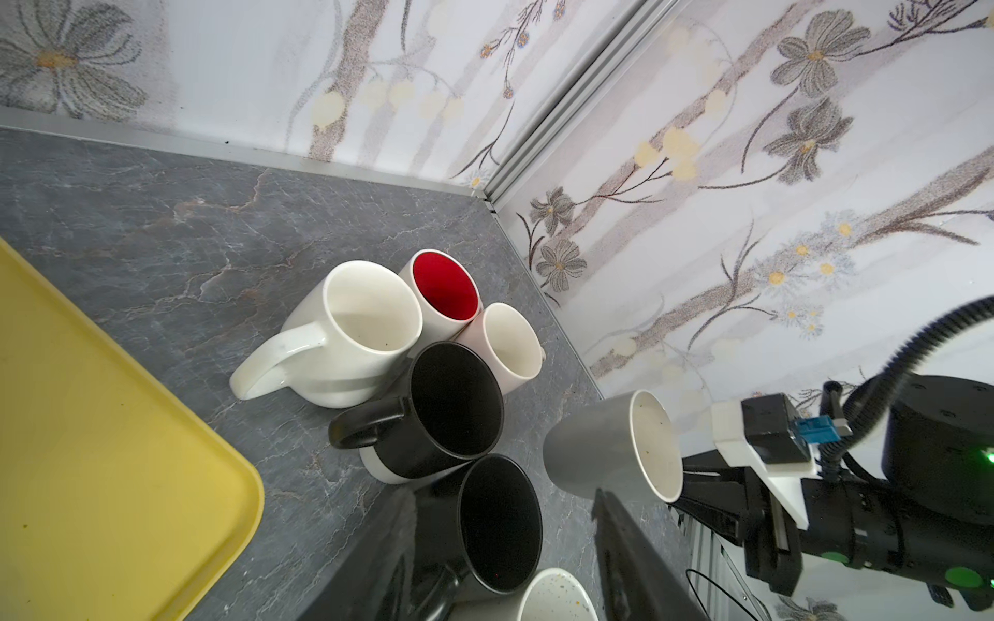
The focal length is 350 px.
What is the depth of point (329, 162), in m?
0.468
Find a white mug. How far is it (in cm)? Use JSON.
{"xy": [350, 343], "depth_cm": 23.7}
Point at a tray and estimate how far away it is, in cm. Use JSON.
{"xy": [132, 497], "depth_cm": 19.3}
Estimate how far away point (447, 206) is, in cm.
58.8
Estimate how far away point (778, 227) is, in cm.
53.9
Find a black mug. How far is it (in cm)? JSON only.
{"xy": [388, 423], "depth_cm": 23.7}
